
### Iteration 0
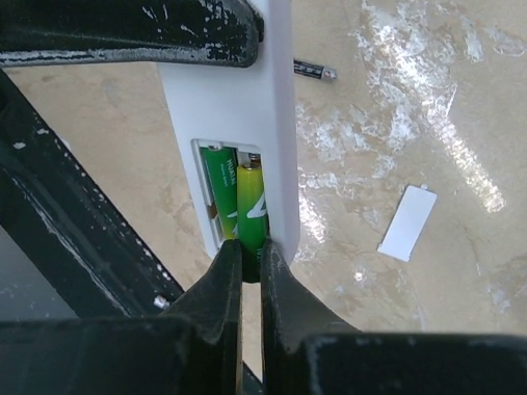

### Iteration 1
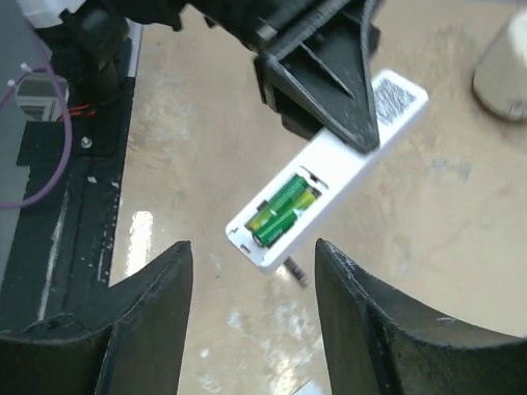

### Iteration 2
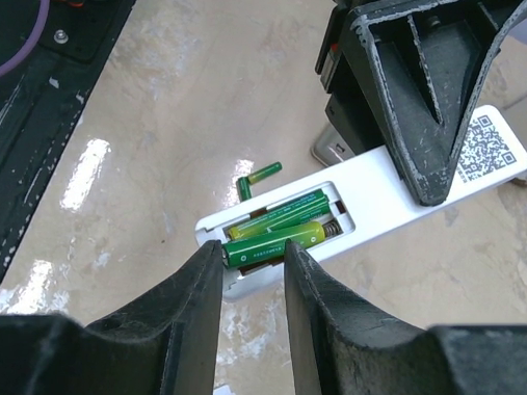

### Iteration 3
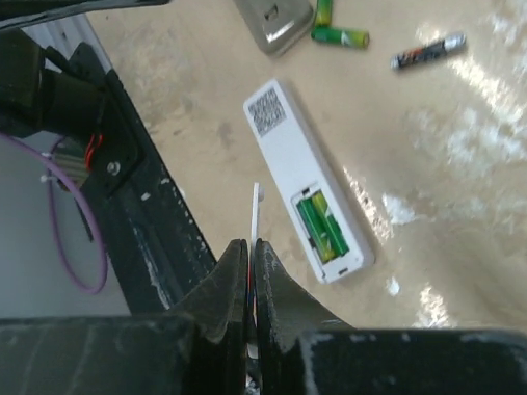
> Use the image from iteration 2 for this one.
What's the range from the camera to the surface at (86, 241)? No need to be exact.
0.38 metres
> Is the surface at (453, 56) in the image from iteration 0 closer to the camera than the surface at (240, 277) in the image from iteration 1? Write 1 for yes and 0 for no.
1
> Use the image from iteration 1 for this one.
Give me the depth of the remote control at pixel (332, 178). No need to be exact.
0.24 metres
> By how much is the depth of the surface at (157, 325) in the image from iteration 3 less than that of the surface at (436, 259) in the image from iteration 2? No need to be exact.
0.47 metres
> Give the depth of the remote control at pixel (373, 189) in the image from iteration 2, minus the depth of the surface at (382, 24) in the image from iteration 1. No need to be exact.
-0.50 metres
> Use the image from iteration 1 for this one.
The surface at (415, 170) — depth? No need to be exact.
0.56 metres
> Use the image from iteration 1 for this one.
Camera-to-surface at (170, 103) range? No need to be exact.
0.56 metres
